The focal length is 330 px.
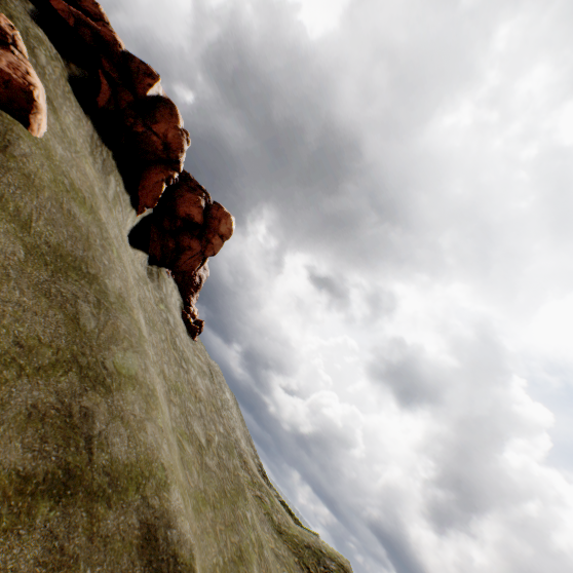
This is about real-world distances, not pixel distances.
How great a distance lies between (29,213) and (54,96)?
734cm

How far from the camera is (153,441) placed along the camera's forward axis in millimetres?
12109

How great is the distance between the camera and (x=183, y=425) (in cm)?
1940

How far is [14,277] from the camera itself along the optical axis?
29.3 ft

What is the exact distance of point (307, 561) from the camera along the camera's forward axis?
114ft

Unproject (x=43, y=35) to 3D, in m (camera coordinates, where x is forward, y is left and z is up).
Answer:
(14.50, 10.83, 11.16)

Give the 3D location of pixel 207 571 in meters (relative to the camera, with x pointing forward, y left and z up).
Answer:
(14.59, 3.49, -12.47)

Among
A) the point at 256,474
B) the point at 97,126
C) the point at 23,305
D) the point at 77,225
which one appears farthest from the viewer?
the point at 256,474

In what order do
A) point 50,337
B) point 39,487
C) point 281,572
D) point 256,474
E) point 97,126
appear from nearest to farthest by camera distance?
point 39,487 → point 50,337 → point 97,126 → point 281,572 → point 256,474

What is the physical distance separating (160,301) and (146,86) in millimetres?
13937

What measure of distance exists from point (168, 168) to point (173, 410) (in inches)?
609

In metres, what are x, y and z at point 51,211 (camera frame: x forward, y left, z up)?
(10.94, 7.83, 2.52)

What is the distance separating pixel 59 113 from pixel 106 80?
235 inches

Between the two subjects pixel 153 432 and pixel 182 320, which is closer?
pixel 153 432

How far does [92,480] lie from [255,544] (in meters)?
18.1

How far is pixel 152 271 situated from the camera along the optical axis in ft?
81.8

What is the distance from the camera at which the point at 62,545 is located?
7538 mm

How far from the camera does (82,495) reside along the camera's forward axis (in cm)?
845

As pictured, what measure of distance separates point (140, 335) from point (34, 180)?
23.6 ft

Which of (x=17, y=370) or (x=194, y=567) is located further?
(x=194, y=567)

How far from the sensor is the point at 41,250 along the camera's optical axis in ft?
33.3

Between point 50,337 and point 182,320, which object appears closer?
point 50,337

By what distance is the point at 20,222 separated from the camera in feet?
31.2
